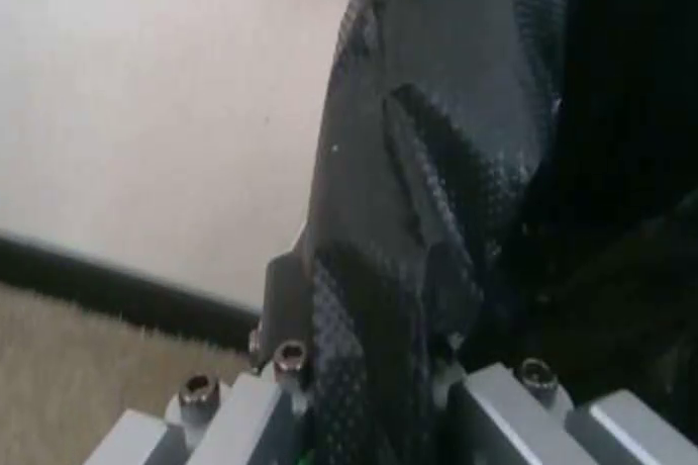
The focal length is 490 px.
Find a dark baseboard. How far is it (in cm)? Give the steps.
Position in the image: (18, 263)
Opposite edges: (23, 289), (37, 245)
Apparent size = sqrt((37 - 23)^2 + (289 - 245)^2) = 46 px
True size: about 4.8 cm
Depth = focal length * true size / apparent size = 490 * 4.8 / 46 = 51.1 cm
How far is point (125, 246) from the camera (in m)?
0.517
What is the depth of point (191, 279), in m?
0.542
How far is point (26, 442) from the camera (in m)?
0.453
